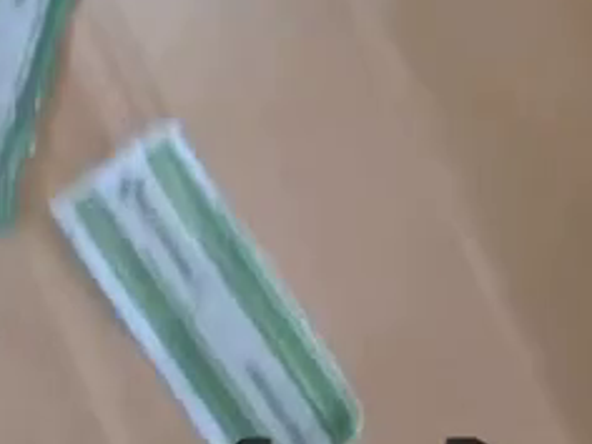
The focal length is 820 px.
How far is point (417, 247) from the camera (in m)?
0.175
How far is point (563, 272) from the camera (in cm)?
17.0
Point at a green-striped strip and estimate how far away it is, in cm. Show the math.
Location: (244, 277)
Edges: (158, 144), (352, 435)
Apparent size = sqrt((352 - 158)**2 + (435 - 144)**2) = 350 px
True size ~ 7.8 cm
Distance = focal length * true size / apparent size = 820 * 7.8 / 350 = 18.3 cm
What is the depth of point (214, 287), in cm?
18.2
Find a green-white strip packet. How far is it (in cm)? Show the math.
Location: (216, 324)
Edges: (155, 364), (276, 283)
Apparent size = sqrt((276 - 155)**2 + (364 - 283)**2) = 146 px
True size ~ 3.3 cm
Distance = focal length * true size / apparent size = 820 * 3.3 / 146 = 18.5 cm
